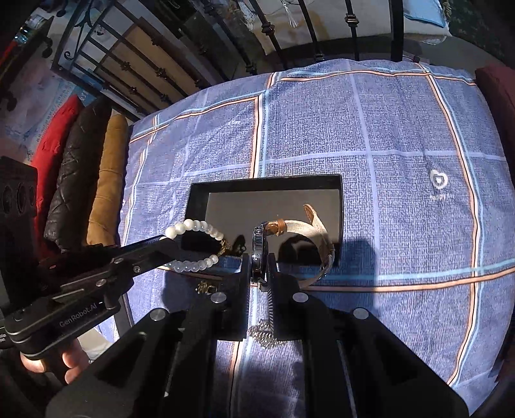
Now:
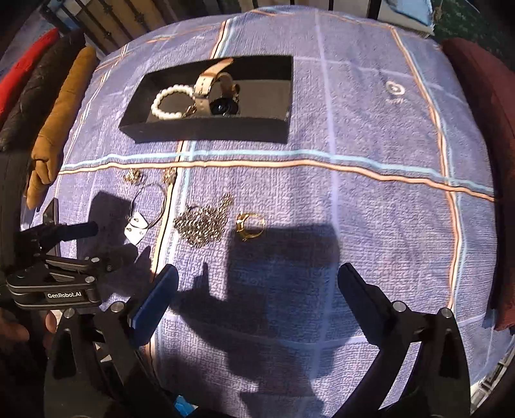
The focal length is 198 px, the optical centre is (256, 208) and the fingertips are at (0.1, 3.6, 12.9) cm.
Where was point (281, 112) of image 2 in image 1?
[332, 228]
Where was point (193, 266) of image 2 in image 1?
[266, 359]
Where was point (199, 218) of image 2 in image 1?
[268, 328]
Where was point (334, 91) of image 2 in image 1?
[381, 199]
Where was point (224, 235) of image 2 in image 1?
[289, 341]
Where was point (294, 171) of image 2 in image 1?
[344, 295]
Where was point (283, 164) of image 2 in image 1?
[335, 289]
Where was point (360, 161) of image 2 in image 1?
[399, 278]
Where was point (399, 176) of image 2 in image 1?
[431, 283]
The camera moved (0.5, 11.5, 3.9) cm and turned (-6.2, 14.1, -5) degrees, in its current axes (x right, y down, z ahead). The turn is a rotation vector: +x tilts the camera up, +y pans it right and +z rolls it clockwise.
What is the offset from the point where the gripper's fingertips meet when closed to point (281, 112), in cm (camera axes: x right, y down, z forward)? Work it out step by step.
Match in image 1: (332, 228)
Lens distortion: too large to triangulate
Estimated depth ≈ 19.7 cm
Right of the camera ≈ 2.7 cm
Down from the camera ≈ -10.4 cm
From the fingertips = (right, down, depth) − fingertips = (2.7, -10.4, 19.7) − (0.1, 3.6, 12.9) = (2.6, -14.0, 6.8) cm
Between the fingers? no
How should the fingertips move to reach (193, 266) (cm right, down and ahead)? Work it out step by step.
Match in image 1: (266, 359)
Lens distortion: too large to triangulate
Estimated depth ≈ 17.2 cm
Right of the camera ≈ -5.8 cm
Down from the camera ≈ 5.4 cm
From the fingertips = (right, down, depth) − fingertips = (-5.8, 5.4, 17.2) − (0.1, 3.6, 12.9) = (-5.9, 1.8, 4.3) cm
Between the fingers? no
